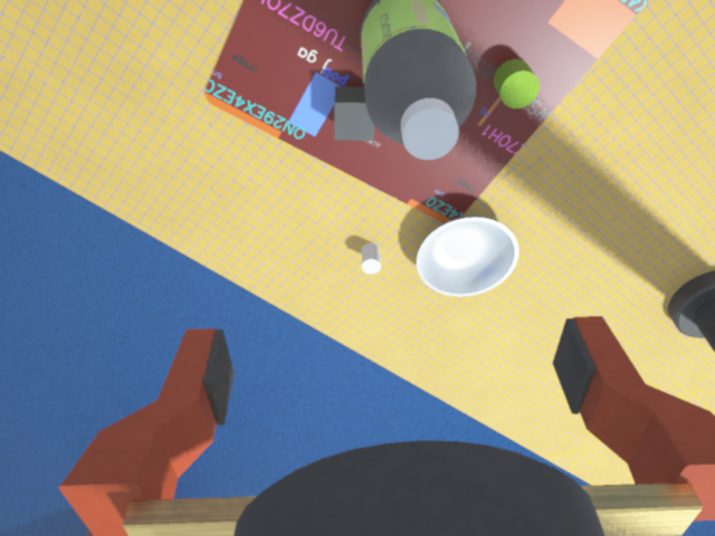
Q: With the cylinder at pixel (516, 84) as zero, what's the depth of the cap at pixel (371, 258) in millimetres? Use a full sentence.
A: The camera's distance to the cap at pixel (371, 258) is greater than its distance to the cylinder at pixel (516, 84) by 113 millimetres.
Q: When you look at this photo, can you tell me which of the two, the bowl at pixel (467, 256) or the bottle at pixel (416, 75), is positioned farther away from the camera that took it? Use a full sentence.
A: In this photo, of the bowl at pixel (467, 256) and the bottle at pixel (416, 75), the more distant one is the bowl.
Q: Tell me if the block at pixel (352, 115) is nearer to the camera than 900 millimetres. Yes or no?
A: yes
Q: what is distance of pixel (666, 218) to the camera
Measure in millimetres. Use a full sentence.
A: The range from the camera to pixel (666, 218) is 544 millimetres.
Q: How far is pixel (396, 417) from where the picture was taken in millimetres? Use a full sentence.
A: The range from the camera to pixel (396, 417) is 2135 millimetres.
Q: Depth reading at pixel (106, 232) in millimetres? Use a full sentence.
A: From the viewpoint of this photo, pixel (106, 232) is 1542 millimetres away.
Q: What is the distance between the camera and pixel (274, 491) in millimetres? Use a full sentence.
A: Measured from the camera, pixel (274, 491) is 94 millimetres away.
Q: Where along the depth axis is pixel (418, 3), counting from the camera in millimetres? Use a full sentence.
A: Relative to the camera, pixel (418, 3) sits at a depth of 365 millimetres.
